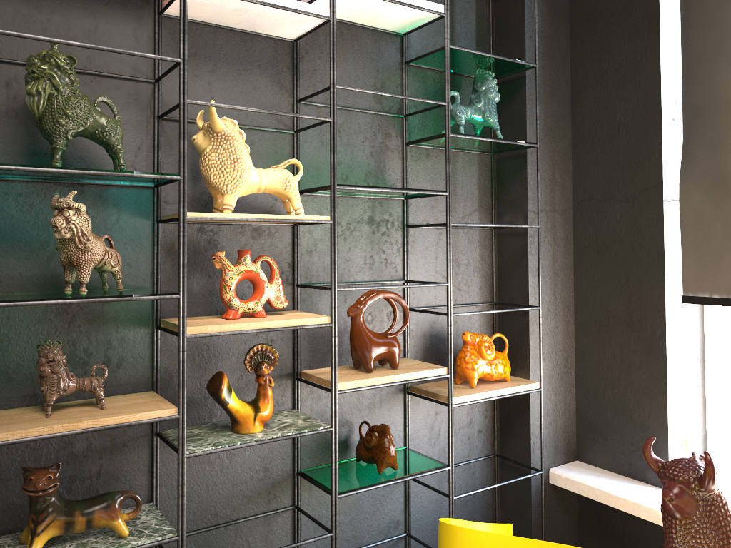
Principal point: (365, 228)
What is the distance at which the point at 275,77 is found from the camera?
2.27 metres

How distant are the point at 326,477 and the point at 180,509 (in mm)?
583

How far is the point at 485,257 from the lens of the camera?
9.23 feet

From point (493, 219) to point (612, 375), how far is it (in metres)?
0.84

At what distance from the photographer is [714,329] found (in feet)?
8.59

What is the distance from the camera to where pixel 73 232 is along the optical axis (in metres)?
1.66

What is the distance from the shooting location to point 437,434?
263cm

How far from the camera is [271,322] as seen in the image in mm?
1945

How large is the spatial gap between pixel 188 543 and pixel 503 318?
5.09 feet

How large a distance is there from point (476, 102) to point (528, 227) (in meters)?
0.56

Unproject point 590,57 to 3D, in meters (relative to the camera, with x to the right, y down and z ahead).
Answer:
(1.00, -0.76, 2.81)

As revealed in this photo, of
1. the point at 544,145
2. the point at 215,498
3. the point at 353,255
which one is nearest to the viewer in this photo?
the point at 215,498

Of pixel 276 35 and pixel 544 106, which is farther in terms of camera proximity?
pixel 544 106

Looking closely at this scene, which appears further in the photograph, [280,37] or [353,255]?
[353,255]

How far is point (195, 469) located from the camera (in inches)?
81.3

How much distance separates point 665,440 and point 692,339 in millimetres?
428

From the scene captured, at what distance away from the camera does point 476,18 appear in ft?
9.28

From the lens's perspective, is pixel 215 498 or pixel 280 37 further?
pixel 280 37

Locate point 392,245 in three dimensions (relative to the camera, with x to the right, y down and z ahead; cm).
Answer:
(11, 7, 253)

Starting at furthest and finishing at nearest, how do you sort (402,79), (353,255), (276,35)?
(402,79), (353,255), (276,35)

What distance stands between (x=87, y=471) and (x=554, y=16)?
257 cm

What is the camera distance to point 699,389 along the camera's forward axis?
8.59ft

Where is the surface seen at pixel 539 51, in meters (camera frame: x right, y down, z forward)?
(0.77, -0.78, 2.78)
